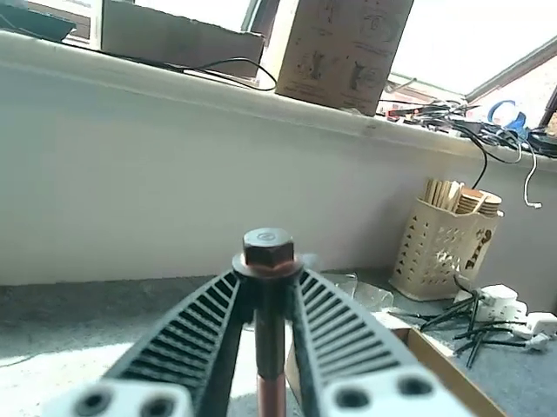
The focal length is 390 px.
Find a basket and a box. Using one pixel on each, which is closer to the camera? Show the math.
Basket: pixel (444, 243), depth ≈ 60.9 cm
Box: pixel (341, 43), depth ≈ 55.2 cm
Depths: 55.2 < 60.9
Closer: box
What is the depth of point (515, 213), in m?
0.81
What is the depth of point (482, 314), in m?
0.59
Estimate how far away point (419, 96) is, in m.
1.21
